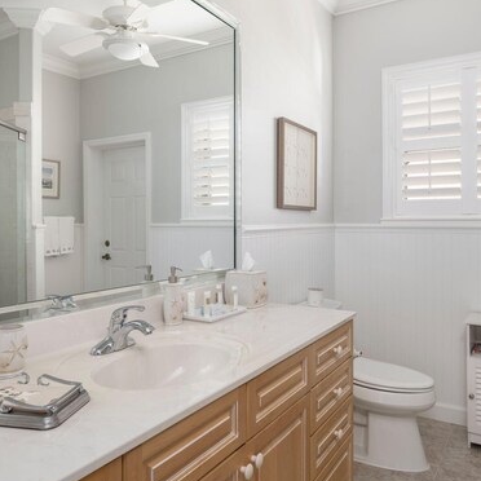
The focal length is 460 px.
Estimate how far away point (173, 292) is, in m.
1.77
